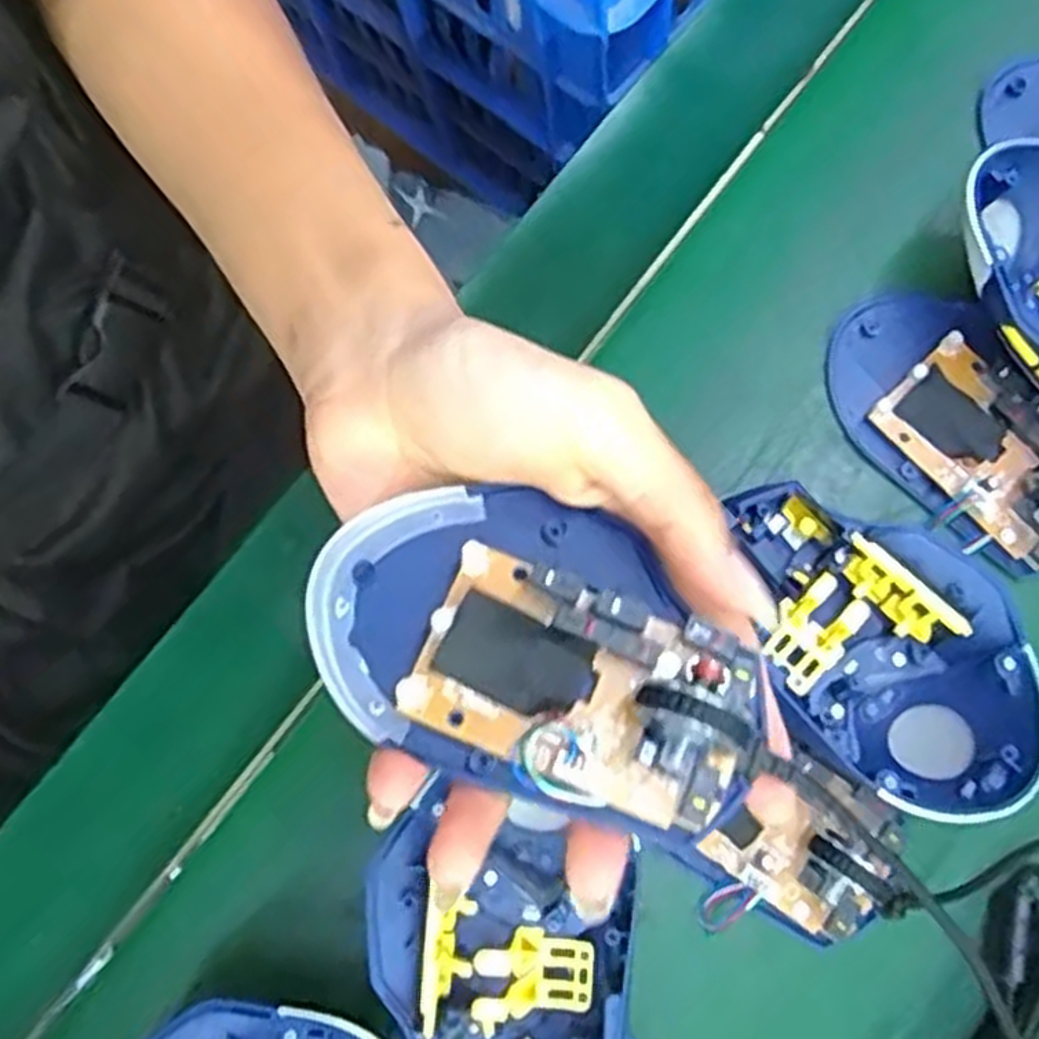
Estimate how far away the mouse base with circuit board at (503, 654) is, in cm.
23.1
